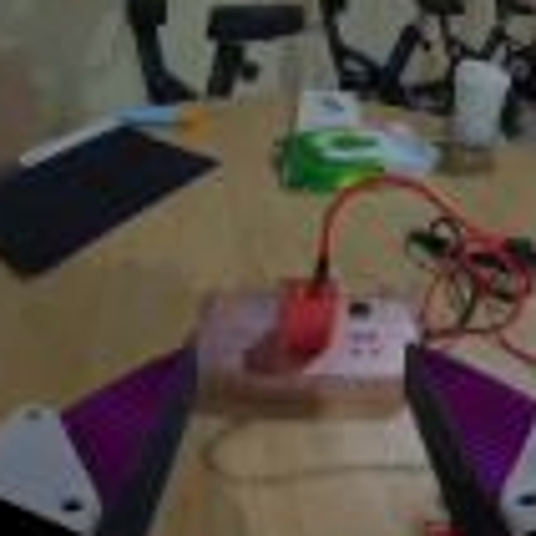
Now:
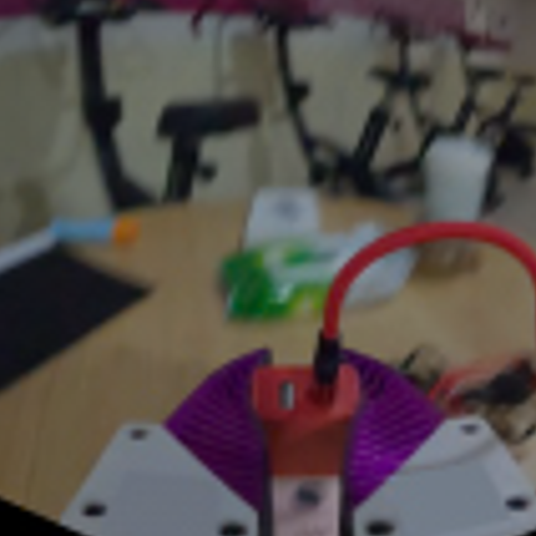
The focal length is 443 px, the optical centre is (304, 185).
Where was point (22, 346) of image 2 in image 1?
[105, 206]
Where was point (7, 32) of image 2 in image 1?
out of view
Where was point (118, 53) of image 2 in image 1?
out of view
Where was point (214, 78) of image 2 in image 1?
out of view
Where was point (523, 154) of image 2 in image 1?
out of view
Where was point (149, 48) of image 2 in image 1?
out of view
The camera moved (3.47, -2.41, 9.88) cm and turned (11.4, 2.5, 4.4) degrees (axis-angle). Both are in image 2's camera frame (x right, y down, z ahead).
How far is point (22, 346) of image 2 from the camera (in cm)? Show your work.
Same point in image 1: (105, 206)
Lens distortion: too large to triangulate
Estimated depth ~ 35.0 cm
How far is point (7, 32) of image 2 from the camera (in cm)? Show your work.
Same point in image 1: out of view, so can't triangulate
Estimated depth ~ 145.0 cm
